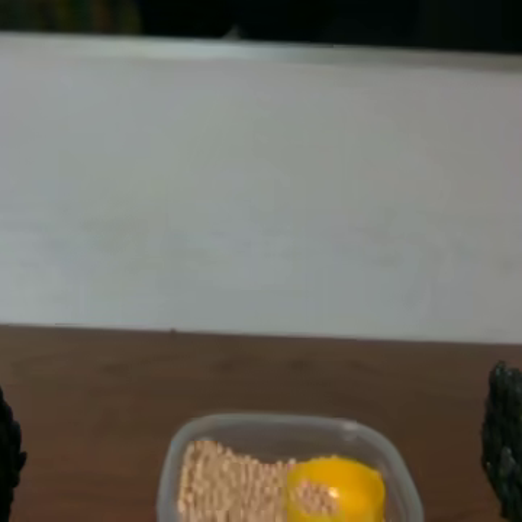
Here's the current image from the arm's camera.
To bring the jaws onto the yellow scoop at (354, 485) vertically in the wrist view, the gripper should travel 19.6 centimeters down.
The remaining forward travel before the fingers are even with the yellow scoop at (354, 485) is 15.0 centimeters.
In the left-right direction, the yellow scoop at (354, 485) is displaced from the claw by 7.8 centimeters to the right.
